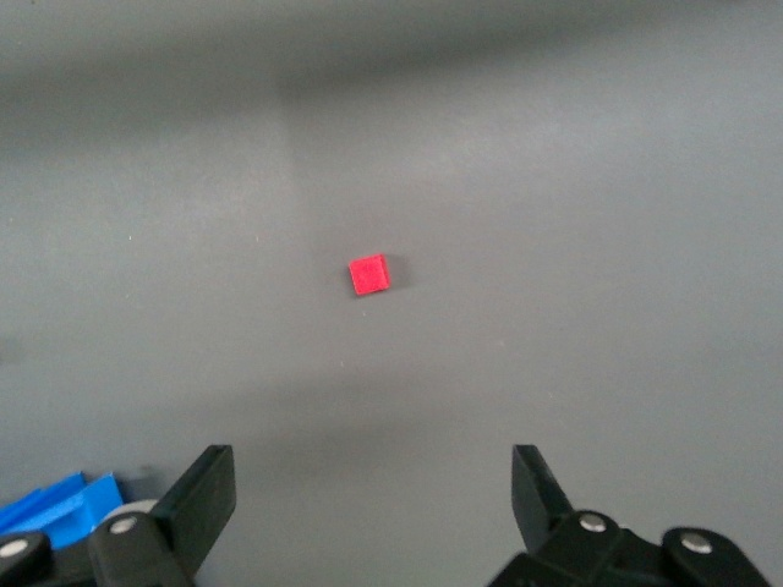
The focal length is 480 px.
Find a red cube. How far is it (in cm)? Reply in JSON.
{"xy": [368, 272], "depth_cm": 52.7}
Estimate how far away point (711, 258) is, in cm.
52.8
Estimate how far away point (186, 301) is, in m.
0.566
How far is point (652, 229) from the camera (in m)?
0.527
